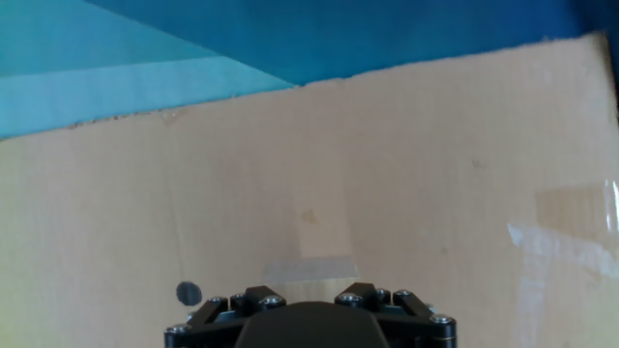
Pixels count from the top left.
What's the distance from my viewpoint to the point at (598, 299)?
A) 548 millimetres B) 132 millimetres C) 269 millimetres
C
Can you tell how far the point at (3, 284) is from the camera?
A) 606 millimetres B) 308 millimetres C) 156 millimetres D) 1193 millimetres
B
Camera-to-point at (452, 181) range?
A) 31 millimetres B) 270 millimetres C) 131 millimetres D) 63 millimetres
B
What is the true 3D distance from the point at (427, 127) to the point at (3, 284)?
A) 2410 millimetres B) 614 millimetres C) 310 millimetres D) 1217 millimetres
C
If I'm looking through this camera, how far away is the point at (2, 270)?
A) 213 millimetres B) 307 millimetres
B
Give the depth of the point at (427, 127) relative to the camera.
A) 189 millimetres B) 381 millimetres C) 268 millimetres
C
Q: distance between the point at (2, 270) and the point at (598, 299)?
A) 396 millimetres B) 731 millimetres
A
